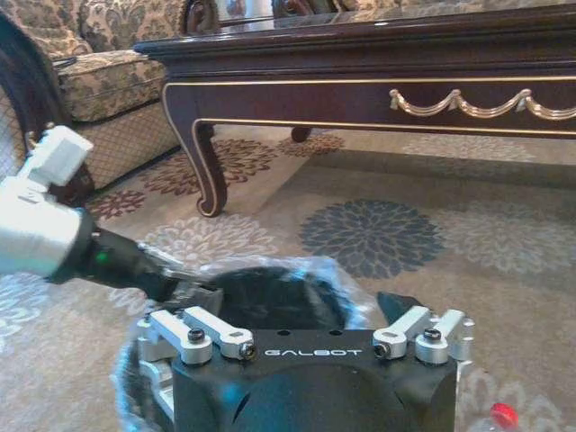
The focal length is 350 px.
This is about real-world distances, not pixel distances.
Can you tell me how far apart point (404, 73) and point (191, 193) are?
854 mm

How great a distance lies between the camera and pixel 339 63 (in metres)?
0.71

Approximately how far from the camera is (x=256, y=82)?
2.651 ft

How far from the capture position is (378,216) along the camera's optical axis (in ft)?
3.35

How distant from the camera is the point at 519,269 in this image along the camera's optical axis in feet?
2.54

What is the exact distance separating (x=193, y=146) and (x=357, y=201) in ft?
1.72

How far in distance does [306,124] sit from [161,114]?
0.92 metres

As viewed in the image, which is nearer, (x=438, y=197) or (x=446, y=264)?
(x=446, y=264)

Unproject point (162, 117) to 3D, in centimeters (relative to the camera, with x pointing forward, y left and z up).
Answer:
(150.8, 51.8, 43.3)

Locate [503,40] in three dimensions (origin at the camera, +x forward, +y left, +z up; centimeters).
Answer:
(57.0, -36.0, 29.0)

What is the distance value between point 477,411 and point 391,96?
56.8 cm

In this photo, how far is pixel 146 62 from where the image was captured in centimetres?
131.0

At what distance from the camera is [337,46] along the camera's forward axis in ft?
2.22

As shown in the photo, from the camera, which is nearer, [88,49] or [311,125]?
[311,125]

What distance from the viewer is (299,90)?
2.543 feet

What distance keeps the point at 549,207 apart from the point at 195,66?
1.02m

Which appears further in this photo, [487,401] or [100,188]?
[100,188]

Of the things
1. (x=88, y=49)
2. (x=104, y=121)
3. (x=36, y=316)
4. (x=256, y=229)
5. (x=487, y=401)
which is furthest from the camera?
(x=88, y=49)

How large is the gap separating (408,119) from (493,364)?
0.48 m

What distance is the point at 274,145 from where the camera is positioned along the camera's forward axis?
1.63 meters

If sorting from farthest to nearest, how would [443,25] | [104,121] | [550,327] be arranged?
[104,121], [550,327], [443,25]

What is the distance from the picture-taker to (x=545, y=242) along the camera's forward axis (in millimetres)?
843

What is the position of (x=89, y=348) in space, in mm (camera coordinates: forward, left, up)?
(708, 392, -265)
